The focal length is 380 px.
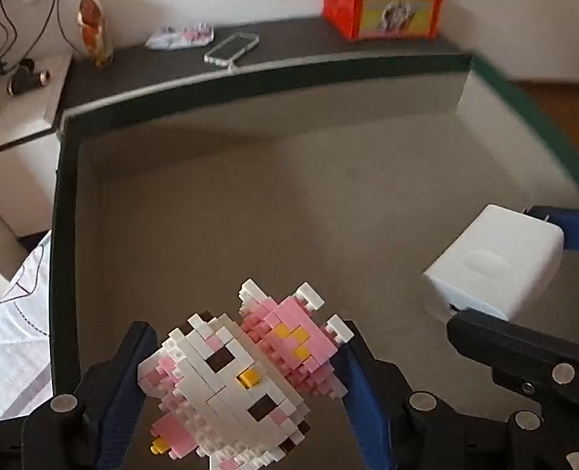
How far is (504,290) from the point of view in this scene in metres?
0.111

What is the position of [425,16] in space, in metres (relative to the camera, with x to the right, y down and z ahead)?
(0.432, -0.653, 0.948)

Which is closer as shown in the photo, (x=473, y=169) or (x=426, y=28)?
(x=473, y=169)

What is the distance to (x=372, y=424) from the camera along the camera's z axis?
3.14 inches

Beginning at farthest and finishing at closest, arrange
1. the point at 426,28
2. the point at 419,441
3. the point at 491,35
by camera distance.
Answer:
the point at 491,35, the point at 426,28, the point at 419,441

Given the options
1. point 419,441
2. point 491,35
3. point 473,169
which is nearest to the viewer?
point 419,441

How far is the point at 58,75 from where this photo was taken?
0.788m

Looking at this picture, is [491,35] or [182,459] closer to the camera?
[182,459]

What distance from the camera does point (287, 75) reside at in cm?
20.2

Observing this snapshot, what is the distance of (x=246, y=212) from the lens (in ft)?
0.667

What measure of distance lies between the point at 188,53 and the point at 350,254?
90.4cm

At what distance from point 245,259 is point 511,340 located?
12.9 cm

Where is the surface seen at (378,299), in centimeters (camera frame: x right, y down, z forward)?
(4.3, 3.1, 17.7)

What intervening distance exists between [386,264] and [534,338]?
0.332 ft

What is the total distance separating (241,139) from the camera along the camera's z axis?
222 mm

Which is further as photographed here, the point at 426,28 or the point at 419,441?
the point at 426,28

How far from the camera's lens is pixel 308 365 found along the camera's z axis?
0.093 m

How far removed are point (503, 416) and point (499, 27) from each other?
1731 millimetres

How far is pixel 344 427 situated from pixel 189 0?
3.647ft

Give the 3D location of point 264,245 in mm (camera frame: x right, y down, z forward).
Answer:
(-13, 5, 192)

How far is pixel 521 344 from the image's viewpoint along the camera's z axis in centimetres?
9.4

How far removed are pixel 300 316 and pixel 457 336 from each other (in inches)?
2.30

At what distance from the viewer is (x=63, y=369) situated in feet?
0.350
